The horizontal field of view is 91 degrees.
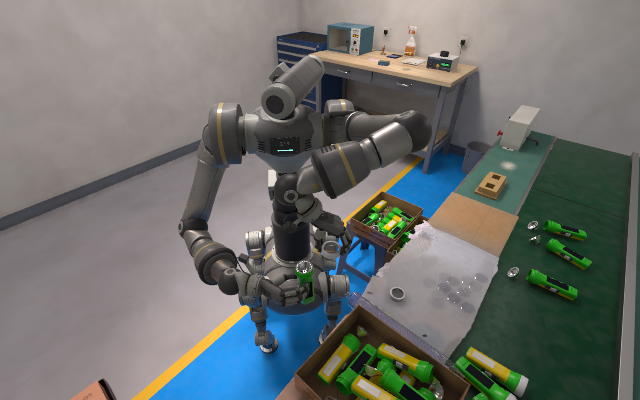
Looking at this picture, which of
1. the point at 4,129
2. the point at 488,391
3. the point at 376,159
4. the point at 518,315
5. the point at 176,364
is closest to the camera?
the point at 376,159

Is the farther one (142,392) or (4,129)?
(4,129)

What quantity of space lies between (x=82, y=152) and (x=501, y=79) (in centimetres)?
367.9

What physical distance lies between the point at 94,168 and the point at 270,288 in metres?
2.71

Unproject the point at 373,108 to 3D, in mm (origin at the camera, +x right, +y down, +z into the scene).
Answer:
(648, -1107, 3818)

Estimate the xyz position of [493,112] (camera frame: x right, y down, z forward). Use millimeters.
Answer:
(1647, -831, 2995)

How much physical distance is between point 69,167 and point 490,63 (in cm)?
372.5

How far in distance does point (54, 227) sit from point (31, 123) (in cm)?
78.7

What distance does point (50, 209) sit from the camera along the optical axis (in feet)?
8.54

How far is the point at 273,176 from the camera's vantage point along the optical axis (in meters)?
1.19

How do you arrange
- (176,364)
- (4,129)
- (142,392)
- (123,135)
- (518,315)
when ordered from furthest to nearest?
(123,135) > (4,129) > (176,364) > (142,392) > (518,315)

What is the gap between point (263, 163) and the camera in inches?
127.63

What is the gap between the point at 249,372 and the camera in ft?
5.20

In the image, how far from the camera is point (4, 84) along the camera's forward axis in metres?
2.12

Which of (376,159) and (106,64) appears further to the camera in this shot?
(106,64)

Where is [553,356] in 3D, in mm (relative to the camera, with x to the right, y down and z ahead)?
(666, 447, 900)

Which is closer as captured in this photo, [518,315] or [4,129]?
[518,315]

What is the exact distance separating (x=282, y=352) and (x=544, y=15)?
10.054ft

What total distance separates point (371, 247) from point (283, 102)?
1.70 meters

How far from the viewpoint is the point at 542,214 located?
4.634 feet

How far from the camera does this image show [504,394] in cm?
77.6

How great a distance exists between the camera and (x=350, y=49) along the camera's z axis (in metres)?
3.20

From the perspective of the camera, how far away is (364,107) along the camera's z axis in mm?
3893
